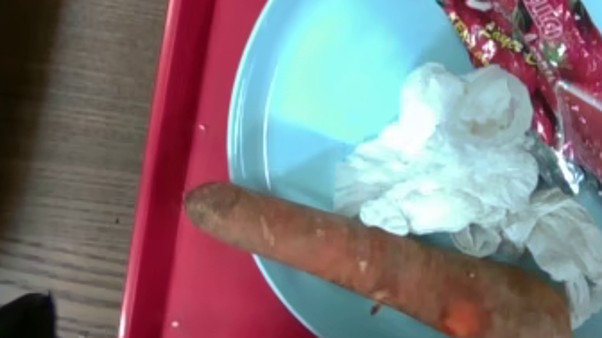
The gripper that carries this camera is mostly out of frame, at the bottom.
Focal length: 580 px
Please report the left/right offset of the plate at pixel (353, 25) from the gripper. Answer in mm. Leave out the unit. Positive means left.
-7
Robot, how far forward along the gripper's pointing direction is the plate from your fingertips, in mm? Leave out the unit.
132
